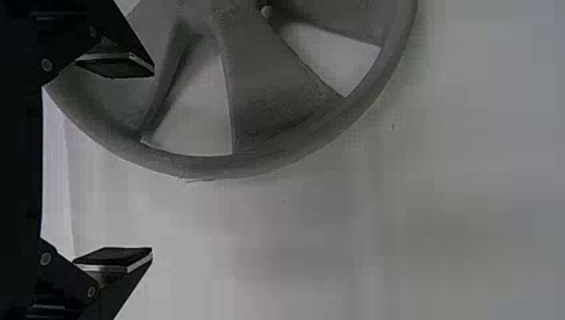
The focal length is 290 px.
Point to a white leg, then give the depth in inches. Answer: This image doesn't seem to have a white leg in it.
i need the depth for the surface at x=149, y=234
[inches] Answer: Looking through the camera, the surface at x=149, y=234 is about 9.5 inches away.
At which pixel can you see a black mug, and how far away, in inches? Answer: The camera can't see the black mug from here.
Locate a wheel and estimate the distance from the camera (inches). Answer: x=267, y=100, 8.8 inches
